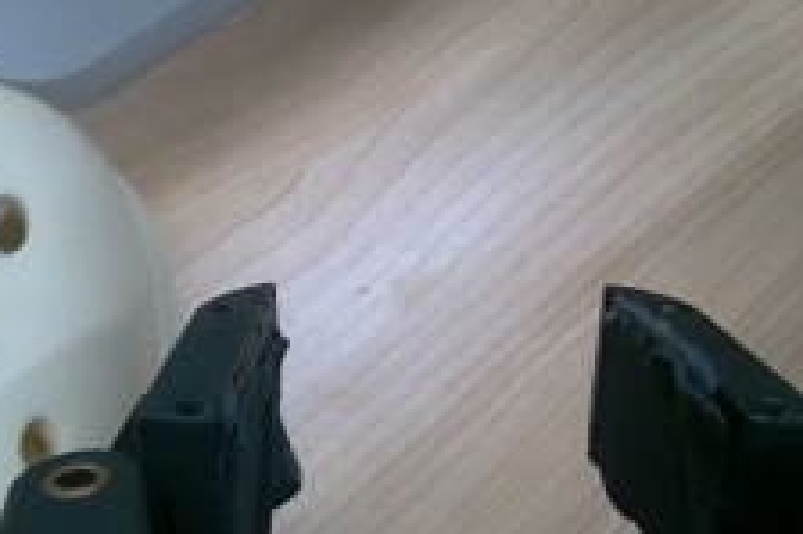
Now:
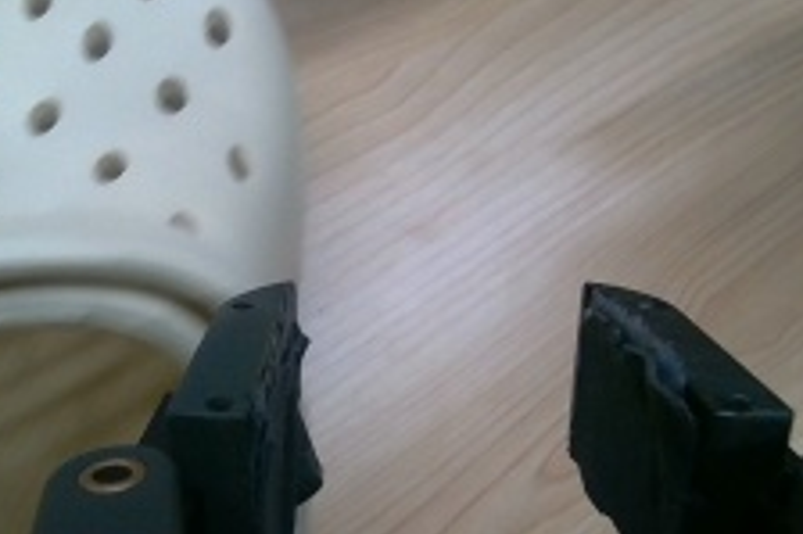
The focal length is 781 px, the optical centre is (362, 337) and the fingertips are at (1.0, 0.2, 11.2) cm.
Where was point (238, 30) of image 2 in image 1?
[39, 225]
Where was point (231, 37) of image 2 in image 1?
[28, 237]
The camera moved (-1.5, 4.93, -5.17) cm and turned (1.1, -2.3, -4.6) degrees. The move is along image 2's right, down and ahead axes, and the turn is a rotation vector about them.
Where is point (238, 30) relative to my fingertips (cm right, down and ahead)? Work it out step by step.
Match in image 1: (39, 225)
Lens distortion: small
With the camera's turn undone = (39, 225) rotated by (-1.1, 2.3, 4.6) degrees = (85, 218)
Disparity in y = 218 - 30 = 188 px
Pixels from centre = 218 - 337 = -119 px
Depth = (focal length * move down - pixels from centre * move ahead) / disparity = (781 * 4.93 - (-119) * (-5.17)) / 188 = (3850.33 - 615.23) / 188 = 3235.1 / 188 = 17.2 cm
Right of the camera = (x - centre x) * depth / focal length = (238 - 362) * 17.2 / 781 = -2.7 cm
Down from the camera = (y - centre y) * depth / focal length = (30 - 337) * 17.2 / 781 = -6.8 cm
From the fingertips = (right, down, depth) - fingertips = (-2.7, -6.8, 17.2) - (1.0, 0.2, 11.2) = (-3.7, -7.0, 6.0) cm
Would the fingertips close on that exact spot? no
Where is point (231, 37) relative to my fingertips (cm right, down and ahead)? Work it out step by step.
Match in image 1: (28, 237)
Lens distortion: small
With the camera's turn undone = (28, 237) rotated by (-1.1, 2.3, 4.6) degrees = (74, 229)
Disparity in y = 229 - 37 = 192 px
Pixels from centre = 229 - 337 = -108 px
Depth = (focal length * move down - pixels from centre * move ahead) / disparity = (781 * 4.93 - (-108) * (-5.17)) / 192 = (3850.33 - 558.36) / 192 = 3291.97 / 192 = 17.1 cm
Right of the camera = (x - centre x) * depth / focal length = (231 - 362) * 17.1 / 781 = -2.9 cm
Down from the camera = (y - centre y) * depth / focal length = (37 - 337) * 17.1 / 781 = -6.6 cm
From the fingertips = (right, down, depth) - fingertips = (-2.9, -6.6, 17.1) - (1.0, 0.2, 11.2) = (-3.9, -6.8, 5.9) cm
Would the fingertips close on that exact spot? no
